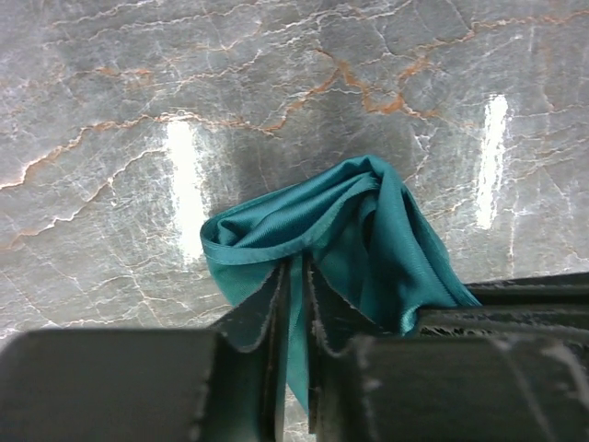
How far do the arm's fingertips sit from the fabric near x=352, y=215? Close to 3.2 centimeters.
